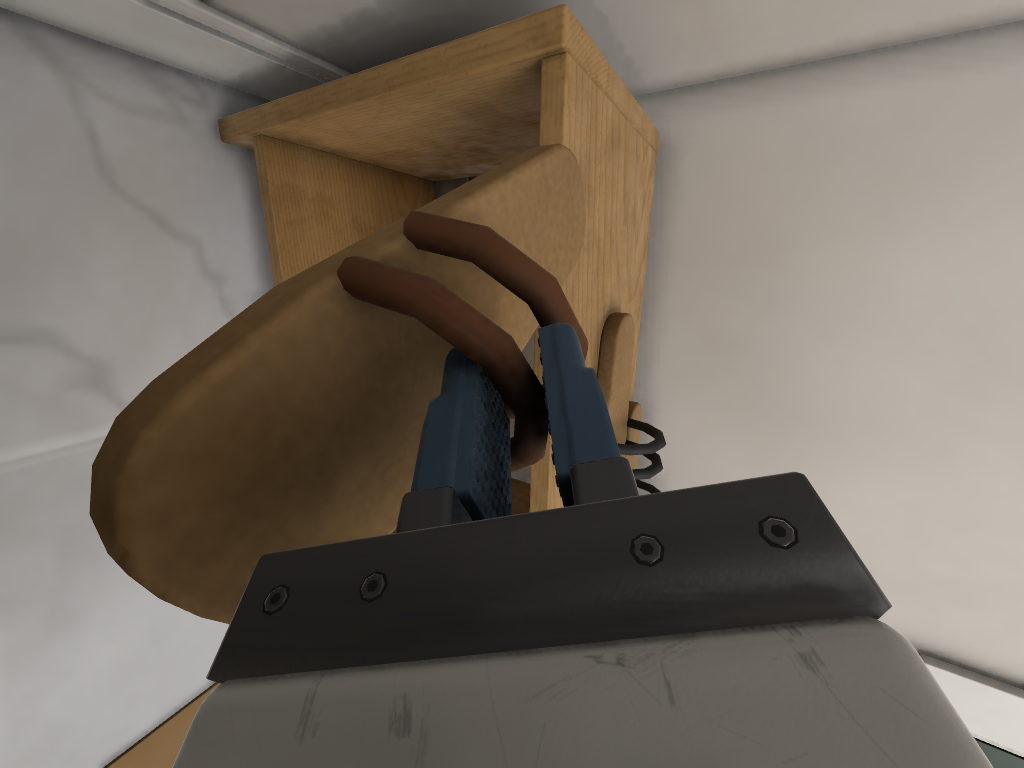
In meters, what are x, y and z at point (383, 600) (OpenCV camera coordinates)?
(-0.020, 0.034, 0.063)

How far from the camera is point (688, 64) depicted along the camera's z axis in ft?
1.465

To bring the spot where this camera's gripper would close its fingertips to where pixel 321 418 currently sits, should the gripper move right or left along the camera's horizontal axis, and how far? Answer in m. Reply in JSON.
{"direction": "left", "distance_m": 0.058}

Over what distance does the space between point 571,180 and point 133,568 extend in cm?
23.4

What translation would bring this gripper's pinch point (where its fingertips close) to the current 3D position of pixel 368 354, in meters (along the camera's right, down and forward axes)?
(-0.048, -0.008, -0.007)

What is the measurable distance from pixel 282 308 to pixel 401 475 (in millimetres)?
71

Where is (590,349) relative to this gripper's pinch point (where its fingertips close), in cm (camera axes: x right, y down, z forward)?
(7.5, -3.3, 27.1)

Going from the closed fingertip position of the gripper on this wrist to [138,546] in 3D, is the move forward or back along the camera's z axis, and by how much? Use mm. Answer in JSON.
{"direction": "back", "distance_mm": 48}

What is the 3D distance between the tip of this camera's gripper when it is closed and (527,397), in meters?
0.020

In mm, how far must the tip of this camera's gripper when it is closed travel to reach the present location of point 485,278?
59

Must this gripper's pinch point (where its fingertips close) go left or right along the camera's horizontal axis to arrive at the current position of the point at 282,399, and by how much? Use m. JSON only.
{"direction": "left", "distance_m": 0.063}

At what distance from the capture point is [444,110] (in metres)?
0.378

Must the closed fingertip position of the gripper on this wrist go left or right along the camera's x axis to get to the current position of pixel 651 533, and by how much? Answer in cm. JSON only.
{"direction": "right", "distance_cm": 1.7}

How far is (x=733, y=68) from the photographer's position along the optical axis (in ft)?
1.490

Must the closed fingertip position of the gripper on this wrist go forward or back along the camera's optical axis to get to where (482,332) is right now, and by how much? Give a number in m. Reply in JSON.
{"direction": "back", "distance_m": 0.027}

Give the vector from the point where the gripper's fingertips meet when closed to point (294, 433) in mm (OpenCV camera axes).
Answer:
(-62, 15, -23)

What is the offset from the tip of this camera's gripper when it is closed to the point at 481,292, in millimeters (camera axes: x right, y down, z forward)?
(-16, -37, 37)

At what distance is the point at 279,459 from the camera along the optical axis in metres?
0.106

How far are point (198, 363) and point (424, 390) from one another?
6.9 centimetres

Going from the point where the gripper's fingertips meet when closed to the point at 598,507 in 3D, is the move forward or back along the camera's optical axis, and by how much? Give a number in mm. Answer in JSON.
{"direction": "back", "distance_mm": 67}
